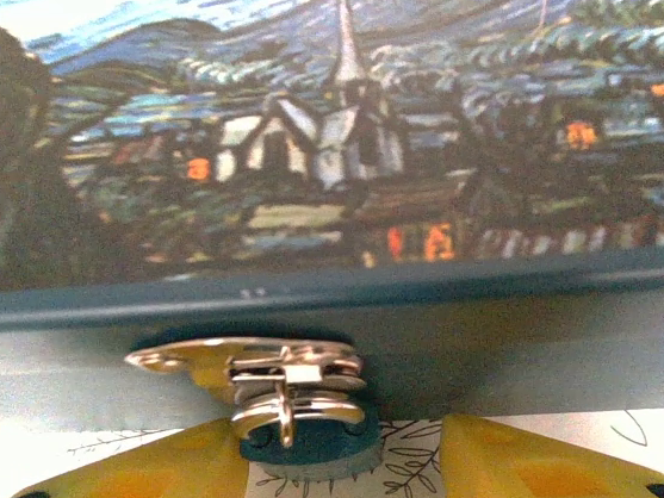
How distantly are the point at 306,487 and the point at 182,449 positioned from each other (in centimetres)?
3.5

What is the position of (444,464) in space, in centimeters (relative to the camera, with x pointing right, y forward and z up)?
(2.2, 8.9, -4.2)

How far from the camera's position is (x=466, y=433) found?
79 millimetres

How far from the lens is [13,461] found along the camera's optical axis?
110mm

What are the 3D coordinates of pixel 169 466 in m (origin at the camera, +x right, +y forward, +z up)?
(-0.025, 0.071, -0.034)

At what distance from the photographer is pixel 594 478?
0.07 metres

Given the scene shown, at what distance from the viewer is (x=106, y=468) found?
7.0 cm

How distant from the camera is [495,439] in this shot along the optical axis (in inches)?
3.02

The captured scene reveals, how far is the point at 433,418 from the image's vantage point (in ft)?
0.37

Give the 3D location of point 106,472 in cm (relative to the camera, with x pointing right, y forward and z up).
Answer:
(-3.4, 6.9, -3.4)

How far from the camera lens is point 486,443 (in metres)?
0.07

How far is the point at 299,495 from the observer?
3.89 inches

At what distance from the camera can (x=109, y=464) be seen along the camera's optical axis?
0.07 metres

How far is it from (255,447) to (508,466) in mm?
46

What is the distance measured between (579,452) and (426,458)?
0.04 meters
